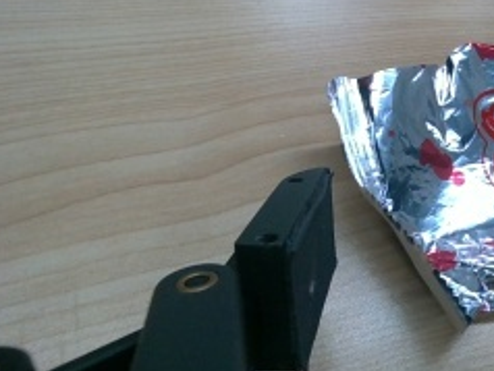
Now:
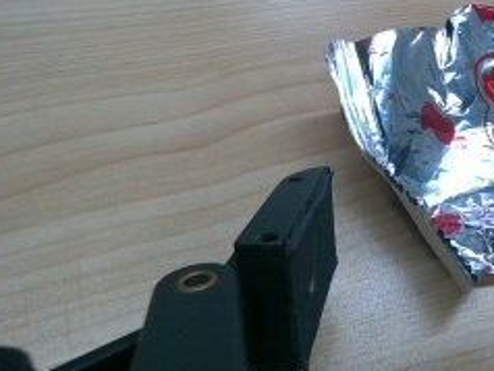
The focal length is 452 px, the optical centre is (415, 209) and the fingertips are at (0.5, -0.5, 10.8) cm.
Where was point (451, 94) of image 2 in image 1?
[450, 130]
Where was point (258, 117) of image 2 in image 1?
[259, 148]
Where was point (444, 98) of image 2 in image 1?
[443, 134]
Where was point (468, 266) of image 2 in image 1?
[462, 305]
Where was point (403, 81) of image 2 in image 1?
[403, 118]
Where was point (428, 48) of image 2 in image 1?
[428, 85]
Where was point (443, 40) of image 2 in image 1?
[443, 77]
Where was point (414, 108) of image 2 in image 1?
[413, 144]
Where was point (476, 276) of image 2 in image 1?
[470, 315]
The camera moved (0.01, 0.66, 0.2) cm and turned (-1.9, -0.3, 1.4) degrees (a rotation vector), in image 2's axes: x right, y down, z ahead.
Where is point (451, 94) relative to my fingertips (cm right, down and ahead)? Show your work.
In image 1: (450, 130)
Lens distortion: small
Without the rotation = (450, 130) rotated by (1.9, 0.3, -1.4) degrees = (450, 114)
Disparity in y = 114 - 94 = 20 px
Pixels from centre = 114 - 209 = -95 px
Depth = (focal length · move down - pixels from centre · move ahead) / disparity = (452 · 0.66 - (-95) · 0.2) / 20 = (298.32 - (-19)) / 20 = 317.32 / 20 = 15.9 cm
Right of the camera = (x - centre x) · depth / focal length = (451 - 415) · 15.9 / 452 = 1.3 cm
Down from the camera = (y - centre y) · depth / focal length = (94 - 209) · 15.9 / 452 = -4.0 cm
From the fingertips = (right, down, depth) - fingertips = (1.3, -4.0, 15.9) - (0.5, -0.5, 10.8) = (0.8, -3.5, 5.1) cm
Would the fingertips close on that exact spot? no
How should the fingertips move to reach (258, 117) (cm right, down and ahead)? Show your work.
In image 1: (259, 148)
Lens distortion: small
Without the rotation = (259, 148) rotated by (1.9, 0.3, -1.4) degrees = (259, 137)
Disparity in y = 137 - 117 = 20 px
Pixels from centre = 137 - 209 = -72 px
Depth = (focal length · move down - pixels from centre · move ahead) / disparity = (452 · 0.66 - (-72) · 0.2) / 20 = (298.32 - (-14.4)) / 20 = 312.72 / 20 = 15.6 cm
Right of the camera = (x - centre x) · depth / focal length = (258 - 415) · 15.6 / 452 = -5.4 cm
Down from the camera = (y - centre y) · depth / focal length = (117 - 209) · 15.6 / 452 = -3.2 cm
From the fingertips = (right, down, depth) - fingertips = (-5.4, -3.2, 15.6) - (0.5, -0.5, 10.8) = (-5.9, -2.7, 4.8) cm
Would the fingertips close on that exact spot? no
